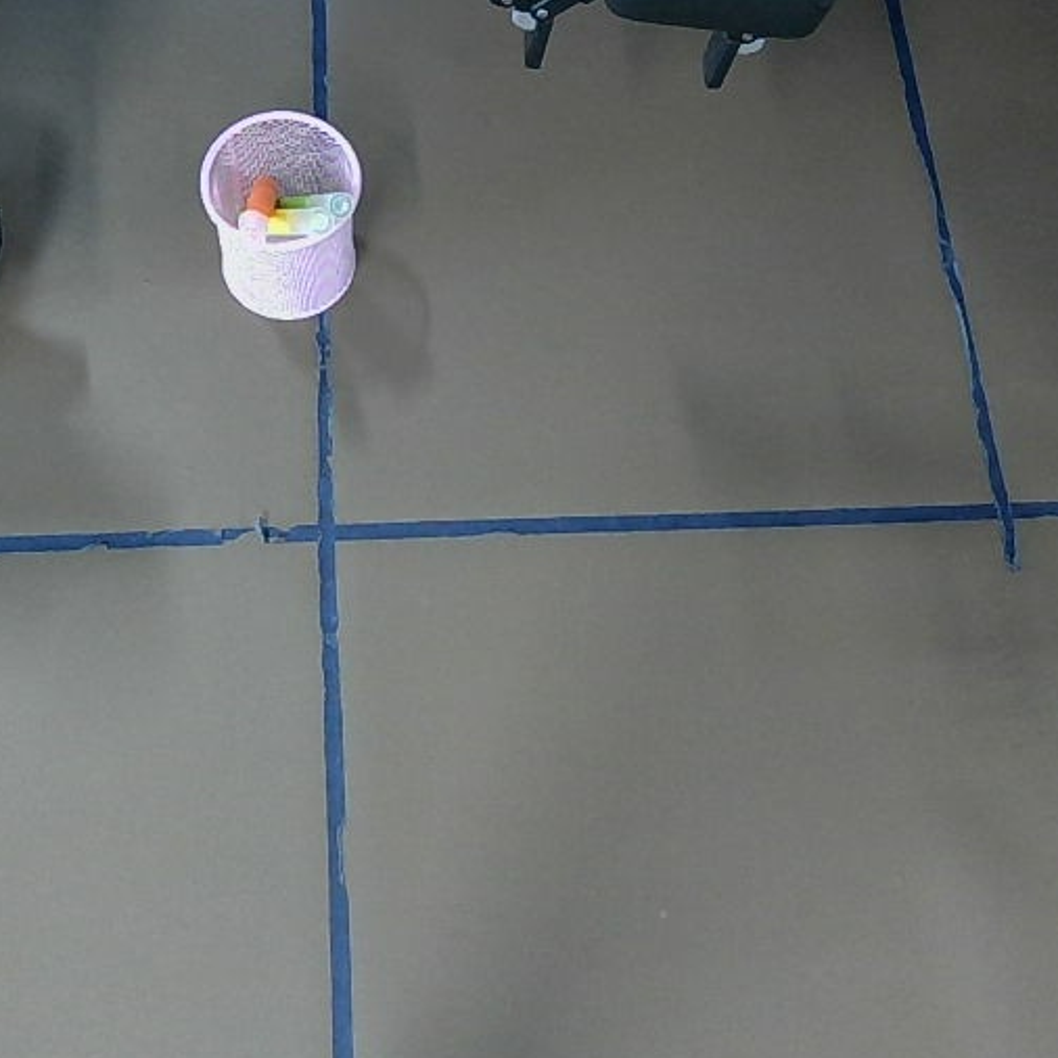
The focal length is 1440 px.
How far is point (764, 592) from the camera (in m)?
0.834
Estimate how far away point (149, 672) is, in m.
0.802
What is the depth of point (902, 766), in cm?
79.4
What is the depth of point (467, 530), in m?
0.840
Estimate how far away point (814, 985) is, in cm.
74.8
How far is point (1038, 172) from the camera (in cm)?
96.2
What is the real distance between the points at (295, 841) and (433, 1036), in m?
0.119
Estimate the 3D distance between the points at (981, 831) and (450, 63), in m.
0.569
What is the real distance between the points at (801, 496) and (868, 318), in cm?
13.5
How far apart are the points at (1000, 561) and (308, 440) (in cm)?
41.2
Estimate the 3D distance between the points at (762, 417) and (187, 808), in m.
0.405
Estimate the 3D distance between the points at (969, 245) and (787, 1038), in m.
0.491
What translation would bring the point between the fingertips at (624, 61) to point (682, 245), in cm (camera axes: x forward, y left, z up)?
20.1, -6.5, -7.6
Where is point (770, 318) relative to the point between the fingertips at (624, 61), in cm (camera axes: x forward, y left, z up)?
18.7, -11.8, -12.3
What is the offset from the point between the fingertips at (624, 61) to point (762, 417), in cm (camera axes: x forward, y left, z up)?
15.5, -10.5, -18.4
